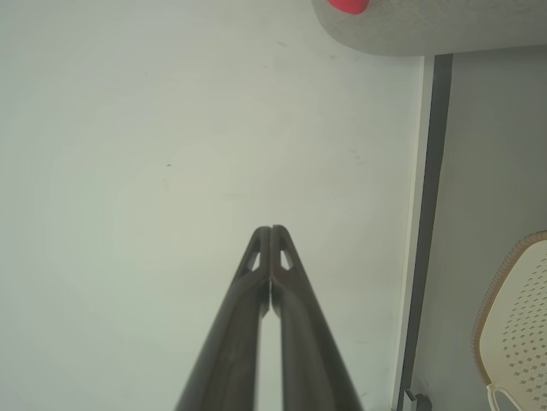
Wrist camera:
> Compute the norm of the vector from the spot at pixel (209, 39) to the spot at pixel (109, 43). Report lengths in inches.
My estimate is 6.2 inches.
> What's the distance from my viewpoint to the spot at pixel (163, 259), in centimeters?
Its depth is about 57.7 centimeters.
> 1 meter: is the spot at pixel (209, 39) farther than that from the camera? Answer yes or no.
No.
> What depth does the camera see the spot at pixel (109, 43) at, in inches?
Roughly 18.3 inches.
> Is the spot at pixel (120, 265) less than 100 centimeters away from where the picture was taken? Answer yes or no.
Yes.
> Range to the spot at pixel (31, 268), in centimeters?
I'd say 53.7 centimeters.
